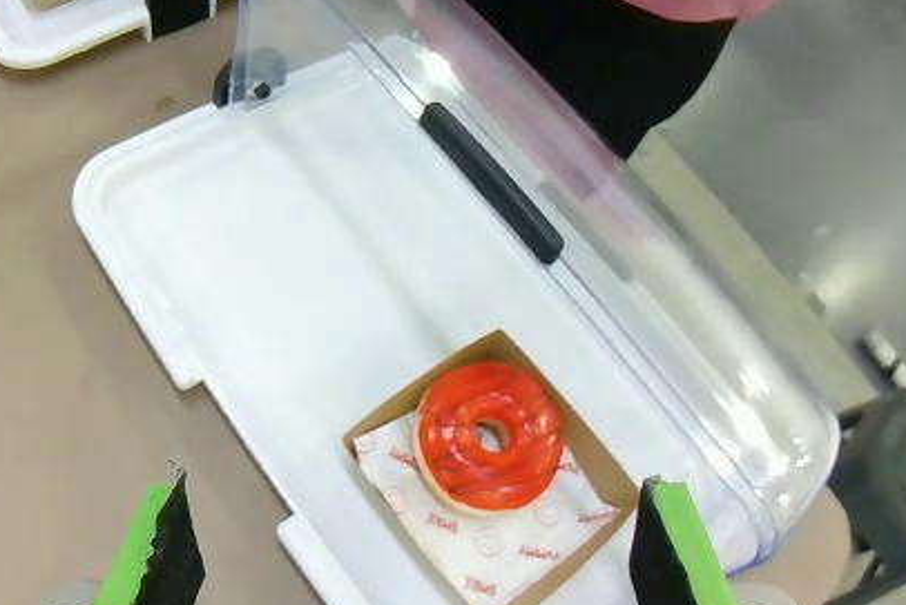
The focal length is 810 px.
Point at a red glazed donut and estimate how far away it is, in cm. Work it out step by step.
Position in the image: (498, 398)
Edges: (489, 362), (489, 512)
Size in the image = 512 − 362 = 150 px
Physical size ≈ 9.1 cm
Distance = focal length × physical size ÷ size in the image = 810 × 9.1 ÷ 150 = 49.1 cm
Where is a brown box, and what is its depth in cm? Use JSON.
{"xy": [608, 476], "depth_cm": 48.4}
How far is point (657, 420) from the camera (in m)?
0.533
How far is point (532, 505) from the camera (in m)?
0.482
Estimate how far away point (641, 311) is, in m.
0.352
